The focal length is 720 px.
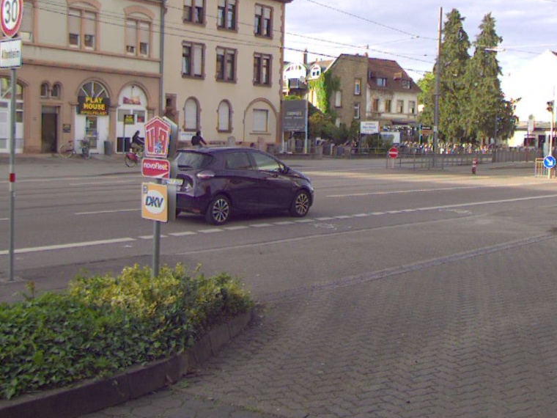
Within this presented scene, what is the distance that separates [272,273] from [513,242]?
503cm

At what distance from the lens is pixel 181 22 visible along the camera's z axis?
4521cm

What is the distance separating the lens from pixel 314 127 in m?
65.9

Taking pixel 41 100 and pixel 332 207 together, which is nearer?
pixel 332 207

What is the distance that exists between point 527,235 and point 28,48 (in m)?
30.6

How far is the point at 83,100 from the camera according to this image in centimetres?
3988

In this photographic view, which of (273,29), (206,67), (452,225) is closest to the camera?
(452,225)

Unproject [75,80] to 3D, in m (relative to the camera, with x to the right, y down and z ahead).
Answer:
(-11.30, -6.86, 39.33)

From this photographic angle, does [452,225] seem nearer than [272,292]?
No

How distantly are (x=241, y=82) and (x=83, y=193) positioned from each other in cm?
3266

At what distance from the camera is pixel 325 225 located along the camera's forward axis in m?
14.6

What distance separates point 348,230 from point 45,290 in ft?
24.4

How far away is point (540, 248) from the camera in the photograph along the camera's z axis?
11.7 m

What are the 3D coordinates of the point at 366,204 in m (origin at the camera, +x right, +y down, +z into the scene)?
(2.25, -0.12, 18.61)

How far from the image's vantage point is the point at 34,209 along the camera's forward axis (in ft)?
48.7

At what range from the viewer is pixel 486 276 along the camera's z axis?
30.5 ft

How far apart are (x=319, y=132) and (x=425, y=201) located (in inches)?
1788

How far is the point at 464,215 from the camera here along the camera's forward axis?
17.2 meters

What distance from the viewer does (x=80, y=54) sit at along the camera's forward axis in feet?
129

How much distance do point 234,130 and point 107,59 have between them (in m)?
11.9

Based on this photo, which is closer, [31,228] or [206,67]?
[31,228]

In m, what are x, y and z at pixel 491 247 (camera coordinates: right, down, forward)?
(3.40, 0.58, 11.75)

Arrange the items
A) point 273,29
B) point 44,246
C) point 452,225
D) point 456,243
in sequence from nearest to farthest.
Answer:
point 44,246, point 456,243, point 452,225, point 273,29
